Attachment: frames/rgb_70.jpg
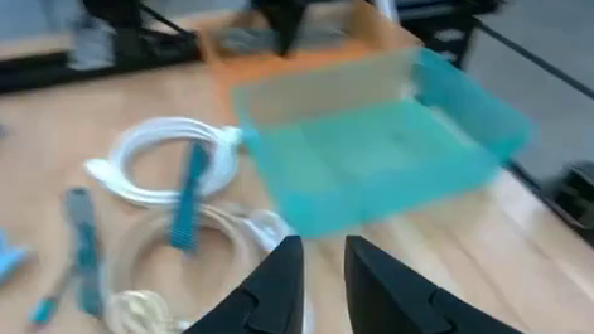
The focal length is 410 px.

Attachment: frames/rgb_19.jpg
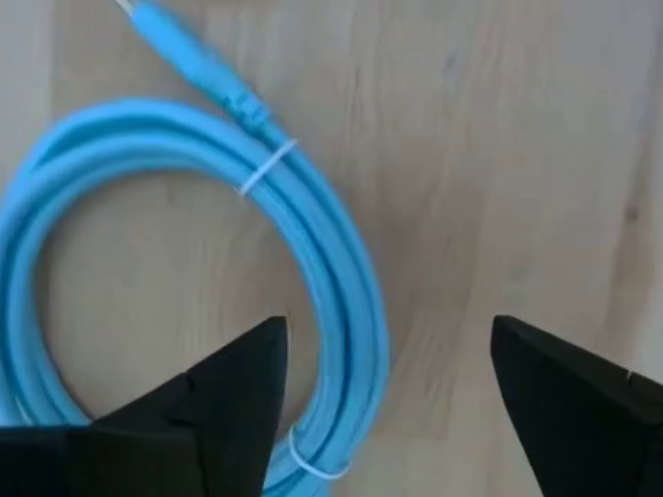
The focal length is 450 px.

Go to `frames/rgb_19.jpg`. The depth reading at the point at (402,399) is 14.9 centimetres.
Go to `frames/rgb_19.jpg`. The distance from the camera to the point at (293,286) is 14.5 centimetres.
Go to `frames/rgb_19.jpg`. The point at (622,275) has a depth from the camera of 14.1 centimetres.
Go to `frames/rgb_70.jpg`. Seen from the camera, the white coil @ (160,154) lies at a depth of 45.2 centimetres.
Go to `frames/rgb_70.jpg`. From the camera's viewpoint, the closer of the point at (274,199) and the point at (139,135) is the point at (274,199).
